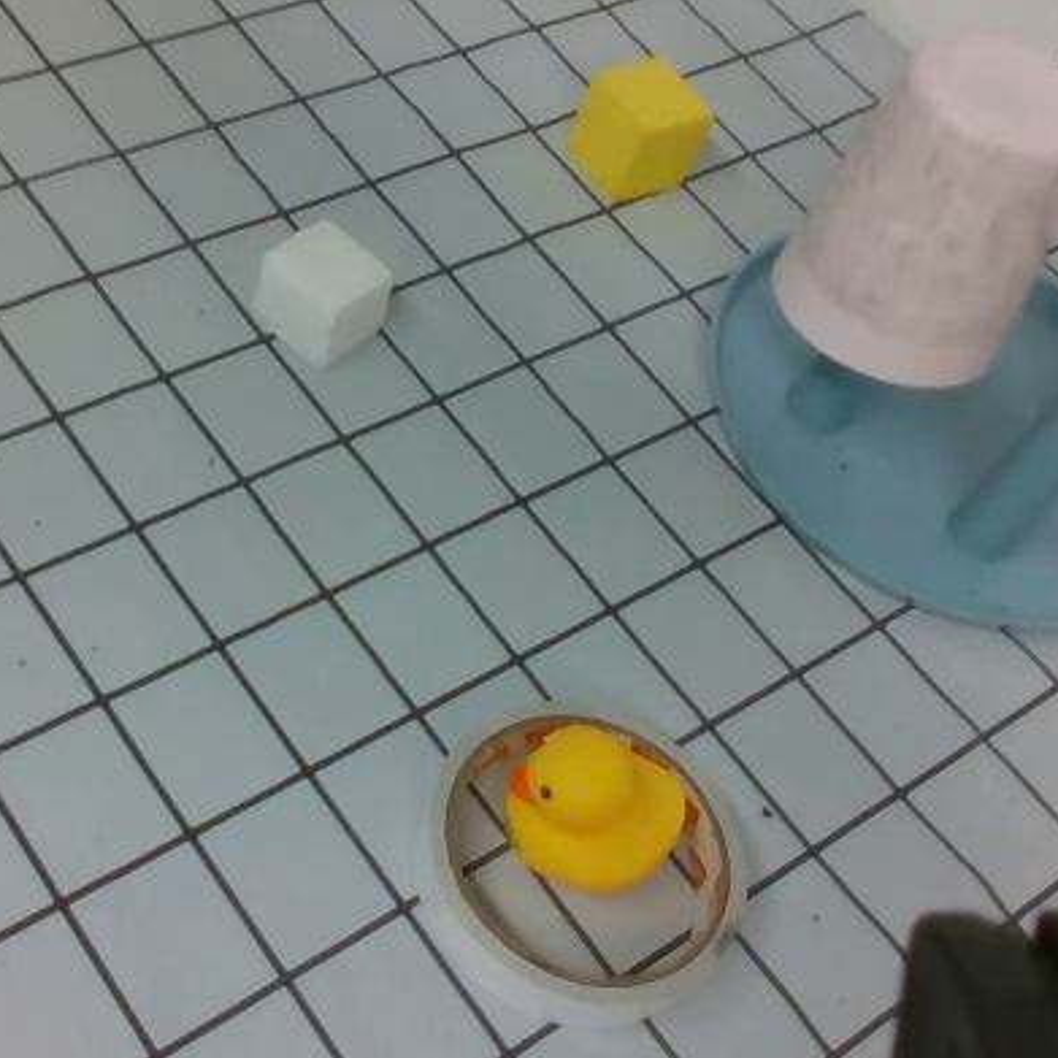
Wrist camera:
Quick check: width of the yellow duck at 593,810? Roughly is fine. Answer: 2 inches
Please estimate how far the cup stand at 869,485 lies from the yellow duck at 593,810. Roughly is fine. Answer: 8 inches
